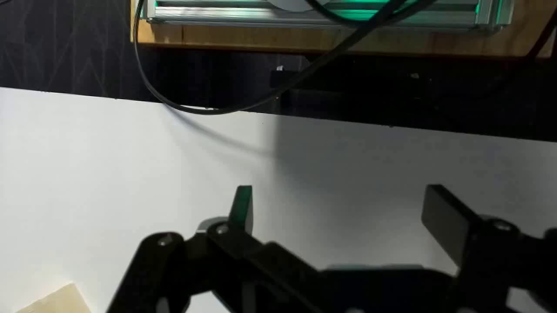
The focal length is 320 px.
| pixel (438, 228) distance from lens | 15 centimetres |
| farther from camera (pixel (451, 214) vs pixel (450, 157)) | pixel (450, 157) |
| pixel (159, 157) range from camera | 40 centimetres |
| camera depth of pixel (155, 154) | 40 centimetres |
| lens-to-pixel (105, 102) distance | 41 centimetres |
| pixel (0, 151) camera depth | 47 centimetres |
